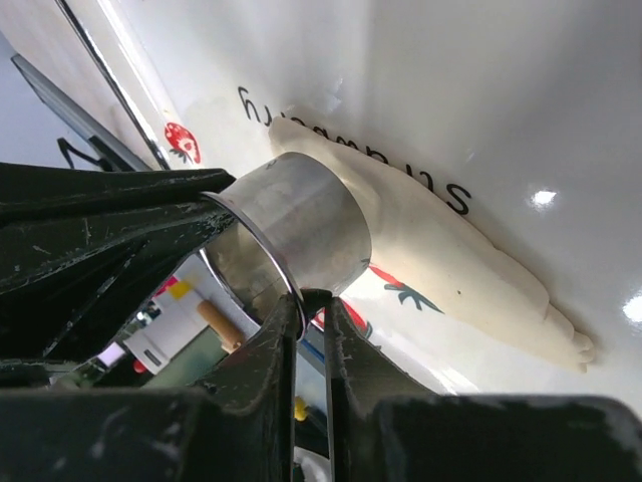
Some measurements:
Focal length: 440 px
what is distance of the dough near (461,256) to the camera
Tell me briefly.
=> Somewhere near 131 millimetres.
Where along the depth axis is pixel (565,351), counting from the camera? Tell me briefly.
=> 126 millimetres from the camera.
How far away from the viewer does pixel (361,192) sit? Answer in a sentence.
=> The depth is 144 millimetres.
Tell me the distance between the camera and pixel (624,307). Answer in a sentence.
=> It's 104 millimetres away.
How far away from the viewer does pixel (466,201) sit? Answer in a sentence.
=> It's roughly 120 millimetres from the lens.
